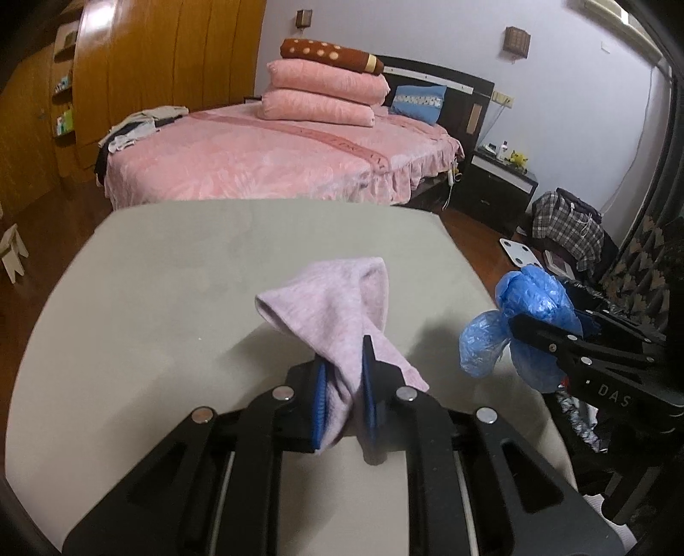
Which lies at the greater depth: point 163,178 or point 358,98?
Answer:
point 358,98
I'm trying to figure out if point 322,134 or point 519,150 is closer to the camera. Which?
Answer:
point 322,134
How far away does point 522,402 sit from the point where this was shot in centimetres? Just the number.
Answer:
18.7
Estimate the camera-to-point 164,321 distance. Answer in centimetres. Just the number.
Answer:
19.9
